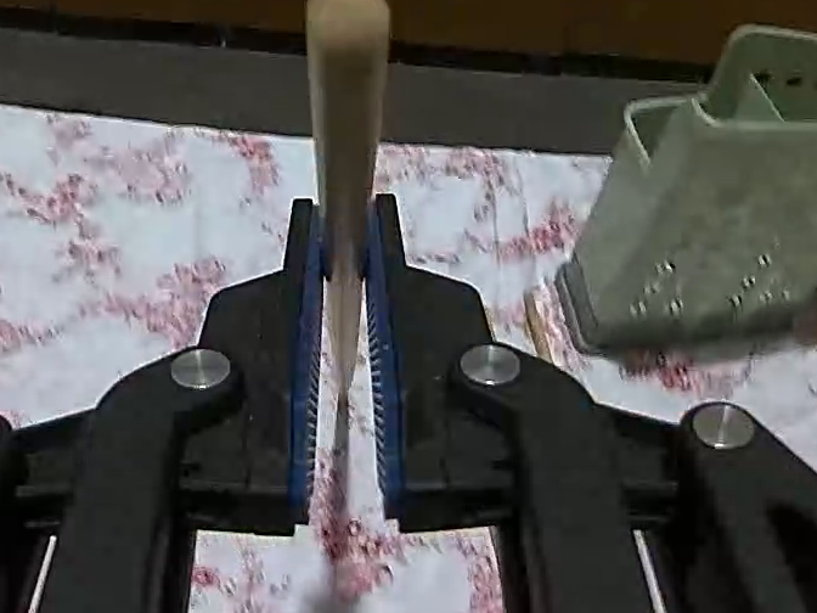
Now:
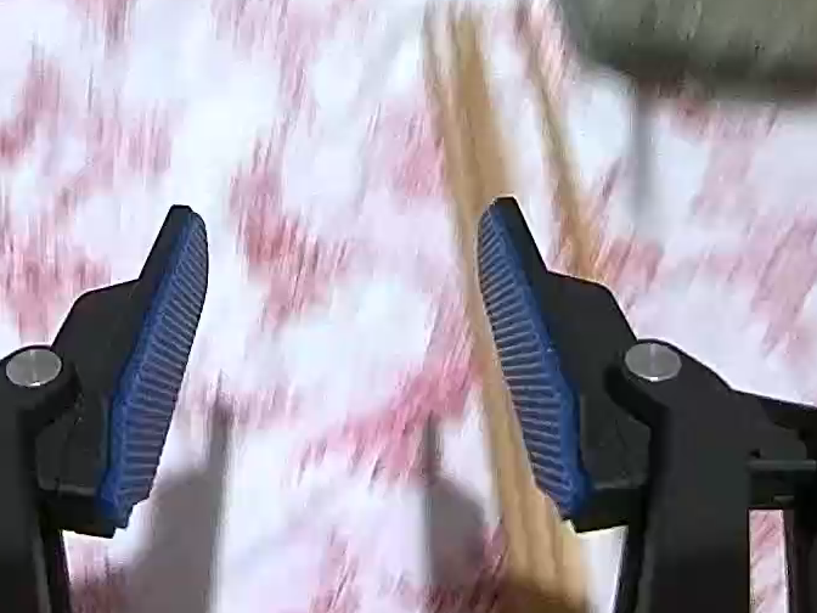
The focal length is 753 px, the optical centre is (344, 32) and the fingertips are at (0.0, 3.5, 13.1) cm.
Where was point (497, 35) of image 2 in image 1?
[509, 331]
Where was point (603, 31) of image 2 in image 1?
[599, 320]
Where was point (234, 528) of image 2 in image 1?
out of view
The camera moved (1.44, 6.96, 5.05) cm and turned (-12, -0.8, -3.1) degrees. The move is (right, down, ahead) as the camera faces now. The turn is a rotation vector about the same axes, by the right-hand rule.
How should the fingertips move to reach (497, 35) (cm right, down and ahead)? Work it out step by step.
Same point in image 1: (509, 331)
Lens distortion: too large to triangulate
Estimated depth ≈ 28.5 cm
Right of the camera = (x - centre x) · depth / focal length = (497 - 344) · 28.5 / 753 = 5.8 cm
Down from the camera = (y - centre y) · depth / focal length = (35 - 32) · 28.5 / 753 = 0.1 cm
Offset = (right, down, depth) - fingertips = (5.8, 0.1, 28.5) - (0.0, 3.5, 13.1) = (5.8, -3.4, 15.4) cm
Between the fingers? no
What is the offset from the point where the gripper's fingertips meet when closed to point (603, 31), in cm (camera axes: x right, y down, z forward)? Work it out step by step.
Same point in image 1: (599, 320)
Lens distortion: too large to triangulate
Estimated depth ≈ 26.8 cm
Right of the camera ≈ 9.6 cm
Down from the camera ≈ 0.0 cm
Offset = (right, down, depth) - fingertips = (9.6, 0.0, 26.8) - (0.0, 3.5, 13.1) = (9.6, -3.5, 13.7) cm
Between the fingers? no
